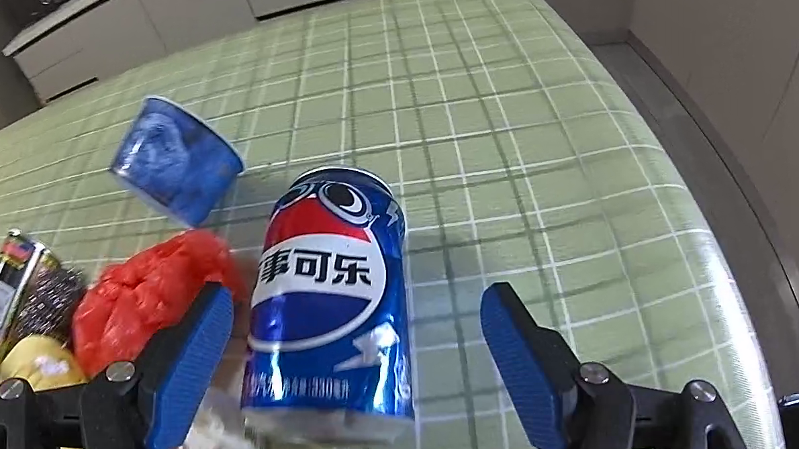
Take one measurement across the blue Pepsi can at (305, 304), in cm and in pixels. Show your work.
Actual size ≈ 5.8 cm
Endpoints: (250, 304), (407, 304)
Size in the image = 407 - 250 = 157 px
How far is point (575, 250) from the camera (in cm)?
18.9
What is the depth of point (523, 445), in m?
0.136
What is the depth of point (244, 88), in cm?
36.2
